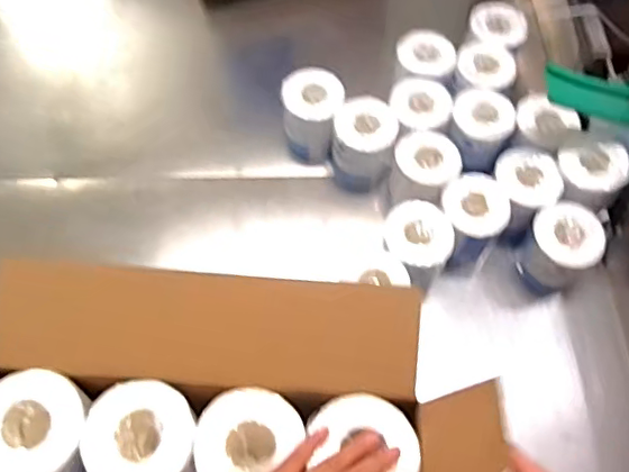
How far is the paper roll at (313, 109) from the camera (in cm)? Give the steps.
Endpoints: (313, 66), (313, 164)
Real span ≈ 16.4 cm
Span in pixels = 164 − 66 = 98 px
Focal length ≈ 630 px
Depth = focal length × real span ÷ span in pixels = 630 × 16.4 ÷ 98 = 105.4 cm
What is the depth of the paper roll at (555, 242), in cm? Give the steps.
Endpoints: (520, 277), (595, 214)
Real span ≈ 14.8 cm
Span in pixels = √((595 − 520)² + (277 − 214)²) = 98 px
Depth = focal length × real span ÷ span in pixels = 630 × 14.8 ÷ 98 = 95.1 cm
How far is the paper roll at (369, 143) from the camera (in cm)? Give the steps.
Endpoints: (365, 95), (365, 191)
Real span ≈ 15.8 cm
Span in pixels = 191 − 95 = 96 px
Depth = focal length × real span ÷ span in pixels = 630 × 15.8 ÷ 96 = 103.7 cm
